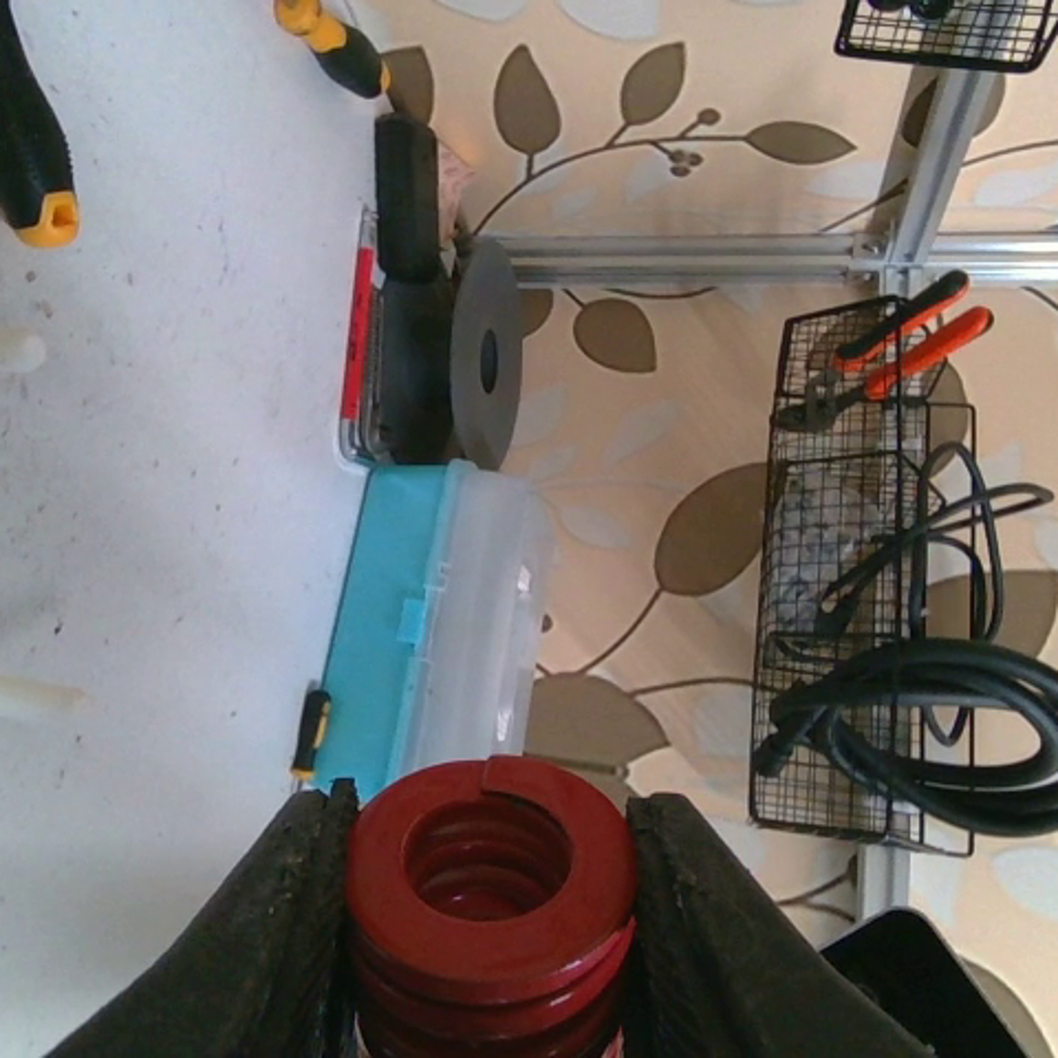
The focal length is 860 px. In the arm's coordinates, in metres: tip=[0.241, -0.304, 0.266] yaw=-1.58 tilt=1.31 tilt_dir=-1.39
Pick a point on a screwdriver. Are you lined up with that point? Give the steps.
Screwdriver: at (16, 133)
Going straight down, the gripper lands at: (498, 841)
Offset right in the picture: about 0.200 m (as if seen from straight overhead; perspective puts the point's pixel left of the landing spot)
Offset up in the picture: about 0.122 m
Picture right, in the arm's axes = (cos(yaw), sin(yaw)) = (cos(-1.58), sin(-1.58)) = (-0.009, -1.000)
Picture up, in the arm's axes = (-sin(yaw), cos(yaw)) = (1.000, -0.009)
Move = offset right * picture right + offset up * picture up = 0.200 * (-0.009, -1.000) + 0.122 * (1.000, -0.009) = (0.120, -0.201) m
Goal = tip + move = (0.241, -0.304) + (0.120, -0.201) = (0.361, -0.505) m
Distance to move = sqrt(0.120^2 + (-0.201)^2) = 0.234 m
Lined up (within 0.02 m)? 0.234 >= 0.02, so no
